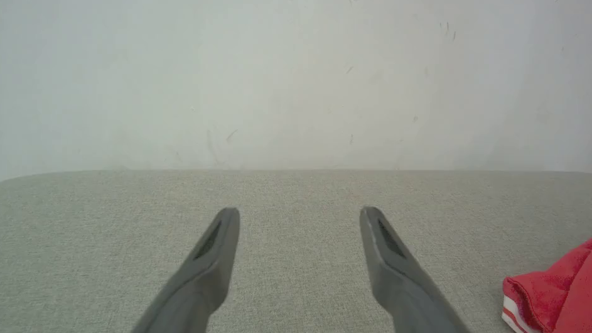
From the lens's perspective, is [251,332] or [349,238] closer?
[251,332]

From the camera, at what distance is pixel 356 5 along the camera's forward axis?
483 mm

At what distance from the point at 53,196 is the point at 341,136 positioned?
0.45m

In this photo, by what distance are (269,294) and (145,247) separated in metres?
0.12

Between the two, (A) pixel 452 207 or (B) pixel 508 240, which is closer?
(B) pixel 508 240

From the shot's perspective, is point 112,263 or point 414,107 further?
point 414,107

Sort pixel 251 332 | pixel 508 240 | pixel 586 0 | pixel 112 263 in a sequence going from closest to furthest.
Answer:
1. pixel 251 332
2. pixel 112 263
3. pixel 508 240
4. pixel 586 0

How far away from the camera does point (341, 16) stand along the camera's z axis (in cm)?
48.8

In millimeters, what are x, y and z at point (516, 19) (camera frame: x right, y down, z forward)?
(398, -267, 533)

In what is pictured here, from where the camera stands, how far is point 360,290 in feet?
0.80

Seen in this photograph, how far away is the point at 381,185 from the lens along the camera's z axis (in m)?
0.41

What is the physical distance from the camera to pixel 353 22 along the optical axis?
0.50 metres

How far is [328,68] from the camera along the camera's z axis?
526 millimetres

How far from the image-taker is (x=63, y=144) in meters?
0.53

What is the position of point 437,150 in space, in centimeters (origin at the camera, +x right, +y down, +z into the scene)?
(30.4, -3.4, 65.2)

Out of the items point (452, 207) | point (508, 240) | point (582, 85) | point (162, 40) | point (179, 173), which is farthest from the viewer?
point (582, 85)

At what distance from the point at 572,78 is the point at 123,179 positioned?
859mm

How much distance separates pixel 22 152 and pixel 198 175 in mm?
350

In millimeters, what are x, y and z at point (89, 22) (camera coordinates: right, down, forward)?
(-292, -203, 445)

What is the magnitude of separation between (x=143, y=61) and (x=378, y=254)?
1.666ft

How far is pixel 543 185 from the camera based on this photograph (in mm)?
461

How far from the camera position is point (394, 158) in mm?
644

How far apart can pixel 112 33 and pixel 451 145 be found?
64.8cm
